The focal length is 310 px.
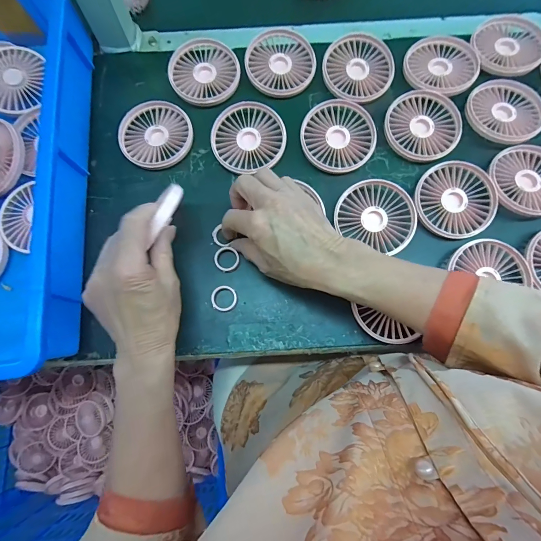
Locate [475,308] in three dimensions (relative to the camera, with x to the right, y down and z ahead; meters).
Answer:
(0.159, 0.030, 0.242)

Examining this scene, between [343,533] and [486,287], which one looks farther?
[486,287]

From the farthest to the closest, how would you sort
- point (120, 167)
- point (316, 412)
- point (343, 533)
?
point (120, 167) → point (316, 412) → point (343, 533)

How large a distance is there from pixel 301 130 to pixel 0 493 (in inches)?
43.23

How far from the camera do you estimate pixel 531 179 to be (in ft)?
1.183

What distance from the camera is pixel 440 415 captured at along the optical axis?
19.8cm

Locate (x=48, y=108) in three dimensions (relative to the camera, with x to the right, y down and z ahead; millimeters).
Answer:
(-215, -157, 301)

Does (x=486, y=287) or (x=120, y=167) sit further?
(x=120, y=167)

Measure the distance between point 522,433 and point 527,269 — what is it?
22.2 centimetres

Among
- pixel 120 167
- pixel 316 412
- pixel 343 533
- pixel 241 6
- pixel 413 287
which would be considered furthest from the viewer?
pixel 241 6

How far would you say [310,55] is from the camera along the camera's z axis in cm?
40.1

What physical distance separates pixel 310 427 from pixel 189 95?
1.283ft

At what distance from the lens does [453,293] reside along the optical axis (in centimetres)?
25.5

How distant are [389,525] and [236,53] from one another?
1.597 feet

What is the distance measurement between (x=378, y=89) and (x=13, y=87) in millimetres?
444

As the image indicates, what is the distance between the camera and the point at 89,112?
385 mm

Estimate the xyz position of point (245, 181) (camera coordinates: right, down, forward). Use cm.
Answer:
(-2.5, -8.6, 30.2)

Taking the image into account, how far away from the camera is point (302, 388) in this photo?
1.184ft

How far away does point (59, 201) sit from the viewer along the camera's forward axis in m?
0.302

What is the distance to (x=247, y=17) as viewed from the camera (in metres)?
0.817

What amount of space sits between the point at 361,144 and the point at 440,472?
13.12 inches

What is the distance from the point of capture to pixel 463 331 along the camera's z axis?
24.7 centimetres
